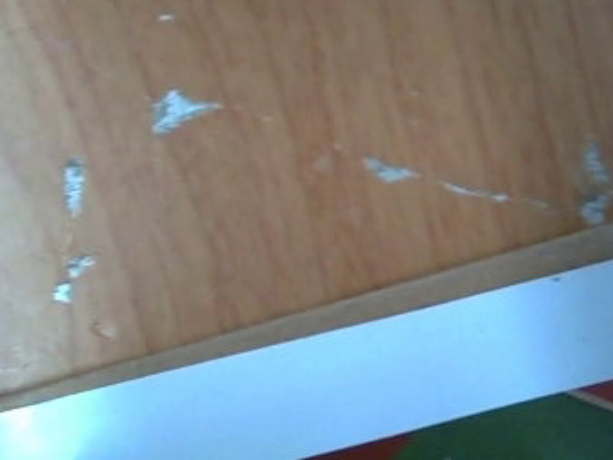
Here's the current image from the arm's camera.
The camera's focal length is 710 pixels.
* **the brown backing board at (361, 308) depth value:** 3.9 inches
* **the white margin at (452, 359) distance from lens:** 3.8 inches
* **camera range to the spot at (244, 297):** 3.9 inches
